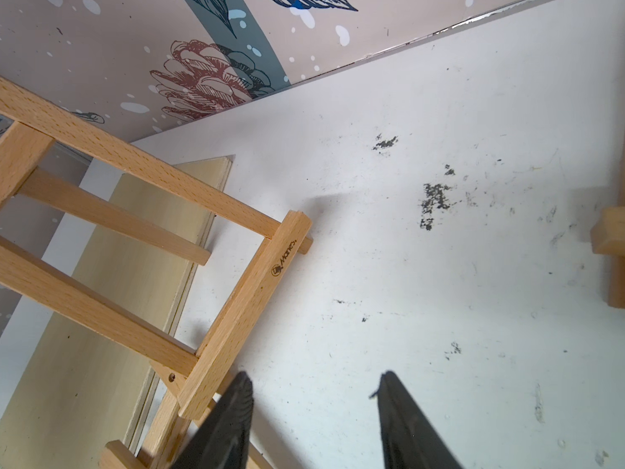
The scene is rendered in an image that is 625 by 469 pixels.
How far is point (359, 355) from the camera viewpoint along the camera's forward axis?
0.25 m

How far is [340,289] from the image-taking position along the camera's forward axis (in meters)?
0.28

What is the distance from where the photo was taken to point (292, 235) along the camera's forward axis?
0.27 metres

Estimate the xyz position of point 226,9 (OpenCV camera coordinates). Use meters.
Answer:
(-0.126, -0.307, 0.403)

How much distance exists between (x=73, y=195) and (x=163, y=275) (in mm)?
164

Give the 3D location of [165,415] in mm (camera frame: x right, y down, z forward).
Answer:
(-142, 164, 280)

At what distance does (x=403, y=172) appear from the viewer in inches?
11.68

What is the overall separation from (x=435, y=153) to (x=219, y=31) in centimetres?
37.9

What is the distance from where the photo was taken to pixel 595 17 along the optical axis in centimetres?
26.3

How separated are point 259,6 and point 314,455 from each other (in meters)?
0.50

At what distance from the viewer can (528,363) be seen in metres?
0.20

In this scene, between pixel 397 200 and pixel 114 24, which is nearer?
pixel 397 200

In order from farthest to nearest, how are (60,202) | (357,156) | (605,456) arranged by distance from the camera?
(357,156) > (60,202) > (605,456)

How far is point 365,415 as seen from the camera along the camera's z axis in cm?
23.3

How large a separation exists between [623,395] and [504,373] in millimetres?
60

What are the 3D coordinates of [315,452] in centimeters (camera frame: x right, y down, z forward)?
(0.2, 16.9, 24.0)

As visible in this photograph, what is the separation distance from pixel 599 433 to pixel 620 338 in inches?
2.21

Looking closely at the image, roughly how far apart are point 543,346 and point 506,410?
0.05 meters

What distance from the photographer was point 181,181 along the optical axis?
0.744ft

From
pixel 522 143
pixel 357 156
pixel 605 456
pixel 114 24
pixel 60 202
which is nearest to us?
pixel 605 456

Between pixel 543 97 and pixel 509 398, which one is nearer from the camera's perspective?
pixel 509 398

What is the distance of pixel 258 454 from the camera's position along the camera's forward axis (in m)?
0.24

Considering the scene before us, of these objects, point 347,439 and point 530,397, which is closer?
point 530,397
